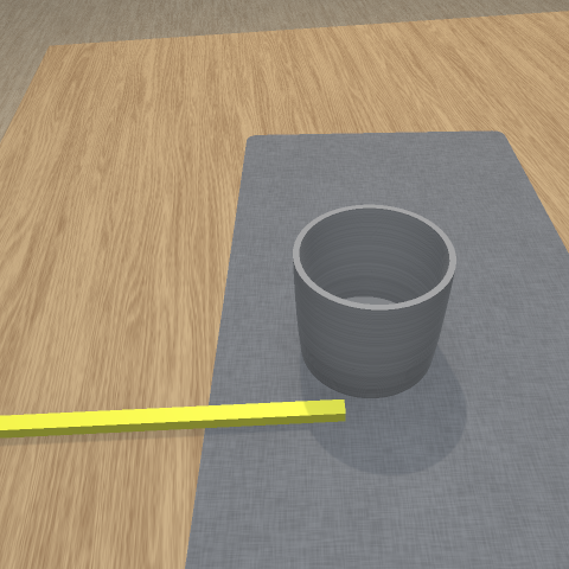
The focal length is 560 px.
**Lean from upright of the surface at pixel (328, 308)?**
About 0°.

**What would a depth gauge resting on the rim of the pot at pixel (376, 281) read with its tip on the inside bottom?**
About 9.2 centimeters.

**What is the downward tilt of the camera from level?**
About 43°.

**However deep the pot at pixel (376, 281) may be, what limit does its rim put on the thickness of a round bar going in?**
About 10.4 centimeters.

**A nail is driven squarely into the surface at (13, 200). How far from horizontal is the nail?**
About 90°.

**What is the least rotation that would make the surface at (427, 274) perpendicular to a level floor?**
About 1°.

